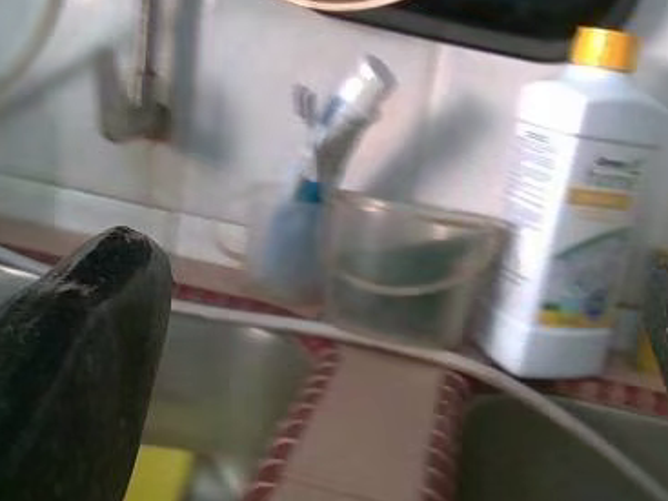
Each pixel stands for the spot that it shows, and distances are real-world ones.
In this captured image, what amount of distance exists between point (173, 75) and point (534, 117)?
0.291 meters

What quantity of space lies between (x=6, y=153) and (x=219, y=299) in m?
0.251

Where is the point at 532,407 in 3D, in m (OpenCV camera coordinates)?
(0.130, 0.102, 0.477)

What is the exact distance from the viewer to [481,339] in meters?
0.508

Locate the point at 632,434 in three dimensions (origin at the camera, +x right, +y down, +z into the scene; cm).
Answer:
(20.1, 12.3, 48.8)

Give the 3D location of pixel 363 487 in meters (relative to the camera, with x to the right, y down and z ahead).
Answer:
(0.014, 0.109, 0.340)

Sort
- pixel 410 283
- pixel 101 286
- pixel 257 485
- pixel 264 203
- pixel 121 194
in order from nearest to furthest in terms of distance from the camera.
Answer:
pixel 101 286, pixel 257 485, pixel 410 283, pixel 264 203, pixel 121 194

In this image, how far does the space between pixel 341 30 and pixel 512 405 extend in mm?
302

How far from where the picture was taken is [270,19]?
0.564m

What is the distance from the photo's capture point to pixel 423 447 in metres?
0.384

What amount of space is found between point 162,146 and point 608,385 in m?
0.392

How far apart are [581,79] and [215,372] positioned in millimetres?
325

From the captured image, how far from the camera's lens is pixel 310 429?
0.386 meters

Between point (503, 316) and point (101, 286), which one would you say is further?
point (503, 316)

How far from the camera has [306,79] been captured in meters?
0.569

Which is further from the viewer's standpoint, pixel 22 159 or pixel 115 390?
pixel 22 159

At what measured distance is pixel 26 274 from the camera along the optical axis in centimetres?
56.1

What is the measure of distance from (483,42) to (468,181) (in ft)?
0.343

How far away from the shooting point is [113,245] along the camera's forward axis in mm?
90

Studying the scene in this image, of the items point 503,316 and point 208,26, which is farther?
point 208,26

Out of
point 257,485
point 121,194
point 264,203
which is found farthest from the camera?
point 121,194

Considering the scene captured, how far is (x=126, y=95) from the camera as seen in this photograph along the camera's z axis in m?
0.533

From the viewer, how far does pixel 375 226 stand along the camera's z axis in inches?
18.68
